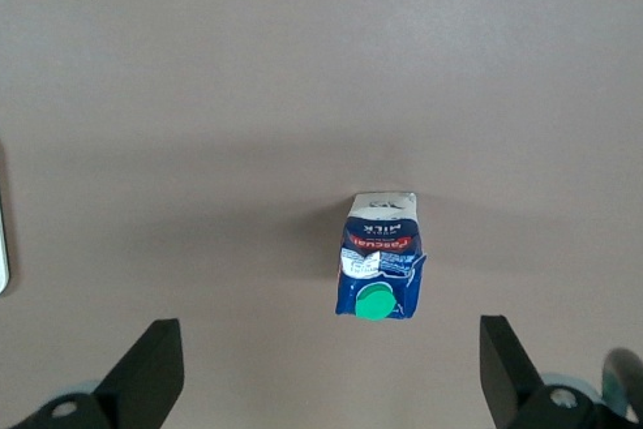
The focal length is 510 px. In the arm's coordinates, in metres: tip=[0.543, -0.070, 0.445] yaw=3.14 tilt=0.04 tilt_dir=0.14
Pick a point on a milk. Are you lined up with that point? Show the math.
Milk: pixel (381, 270)
Where the gripper would land: (366, 145)
Gap right in the picture ≈ 0.016 m
Gap up in the picture ≈ -0.080 m
Picture right, in the arm's axes = (cos(yaw), sin(yaw)) = (cos(3.14), sin(3.14)) = (-1.000, 0.002)
Picture up, in the arm's axes = (-sin(yaw), cos(yaw)) = (-0.002, -1.000)
Move = gap right × picture right + gap up × picture up = 0.016 × (-1.000, 0.002) + (-0.080) × (-0.002, -1.000) = (-0.016, 0.080) m
Goal = tip + move = (0.543, -0.070) + (-0.016, 0.080) = (0.527, 0.010) m
Length of the move = √((-0.016)² + 0.080²) = 0.082 m
Lined up (within 0.02 m)? 0.082 ≥ 0.02, so no
